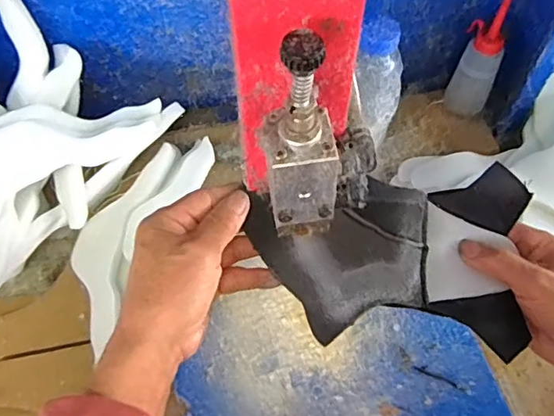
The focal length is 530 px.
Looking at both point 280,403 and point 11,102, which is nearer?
point 280,403

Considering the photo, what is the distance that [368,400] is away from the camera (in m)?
0.506

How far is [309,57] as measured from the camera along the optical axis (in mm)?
220

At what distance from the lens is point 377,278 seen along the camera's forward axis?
15.08 inches

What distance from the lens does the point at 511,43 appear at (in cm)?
65.3

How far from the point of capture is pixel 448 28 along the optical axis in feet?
2.120

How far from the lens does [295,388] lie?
51.0 cm

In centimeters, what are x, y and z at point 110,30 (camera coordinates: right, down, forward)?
(-17.9, -19.2, 58.3)

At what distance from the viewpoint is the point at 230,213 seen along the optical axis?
1.227ft

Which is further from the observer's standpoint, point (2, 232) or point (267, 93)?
point (2, 232)

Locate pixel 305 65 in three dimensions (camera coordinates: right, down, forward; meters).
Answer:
(0.012, -0.059, 0.222)

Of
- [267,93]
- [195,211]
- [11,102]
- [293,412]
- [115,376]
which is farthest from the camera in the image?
[11,102]

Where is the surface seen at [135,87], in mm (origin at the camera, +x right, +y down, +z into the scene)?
(-172, -146, 657)

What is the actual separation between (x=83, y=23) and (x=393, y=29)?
0.322 metres

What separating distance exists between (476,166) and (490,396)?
0.820 ft

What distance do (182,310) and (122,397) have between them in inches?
2.27

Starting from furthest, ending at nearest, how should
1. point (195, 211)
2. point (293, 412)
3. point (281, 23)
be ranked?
point (293, 412) → point (195, 211) → point (281, 23)

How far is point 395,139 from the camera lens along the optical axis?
2.192 feet

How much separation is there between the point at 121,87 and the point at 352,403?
444 mm

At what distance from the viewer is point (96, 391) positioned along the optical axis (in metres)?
0.304

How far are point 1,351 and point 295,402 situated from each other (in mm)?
290

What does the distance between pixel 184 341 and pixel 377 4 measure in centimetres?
44.1
